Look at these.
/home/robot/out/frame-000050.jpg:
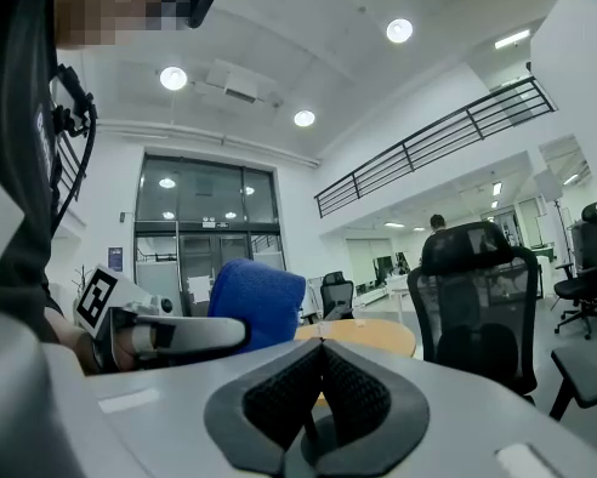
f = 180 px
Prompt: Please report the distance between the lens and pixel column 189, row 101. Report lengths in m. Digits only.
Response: 3.37

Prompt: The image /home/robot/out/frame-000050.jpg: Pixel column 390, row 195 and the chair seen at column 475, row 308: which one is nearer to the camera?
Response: chair seen at column 475, row 308

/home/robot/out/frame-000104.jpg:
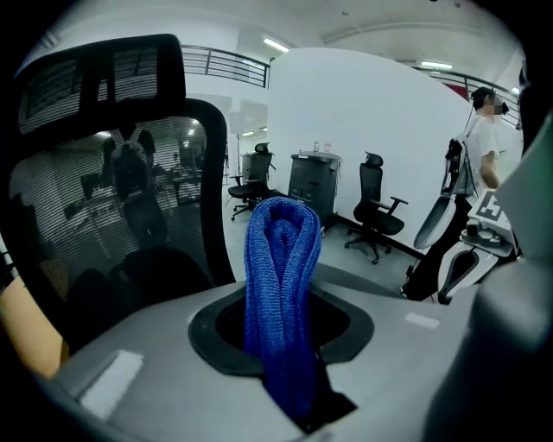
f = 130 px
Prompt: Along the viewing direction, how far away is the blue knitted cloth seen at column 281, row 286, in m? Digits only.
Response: 0.08

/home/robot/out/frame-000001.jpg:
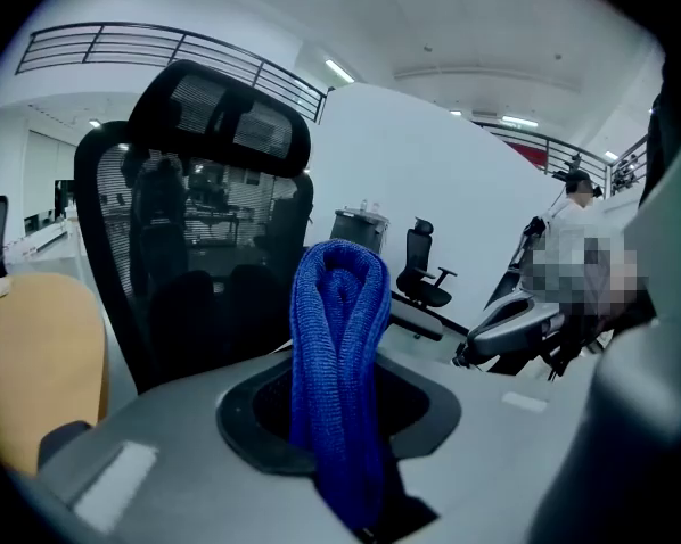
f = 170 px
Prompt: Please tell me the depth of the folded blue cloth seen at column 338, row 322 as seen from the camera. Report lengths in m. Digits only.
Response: 0.10

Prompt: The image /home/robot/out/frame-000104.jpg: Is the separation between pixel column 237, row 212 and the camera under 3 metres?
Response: yes

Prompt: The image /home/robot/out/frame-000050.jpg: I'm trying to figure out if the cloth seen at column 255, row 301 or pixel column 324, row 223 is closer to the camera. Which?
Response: cloth seen at column 255, row 301

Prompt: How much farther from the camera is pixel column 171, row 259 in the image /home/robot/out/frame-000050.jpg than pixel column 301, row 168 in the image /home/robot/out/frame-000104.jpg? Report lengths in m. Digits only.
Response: 2.13

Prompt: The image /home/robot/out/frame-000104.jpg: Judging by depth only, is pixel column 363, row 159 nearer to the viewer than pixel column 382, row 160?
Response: no

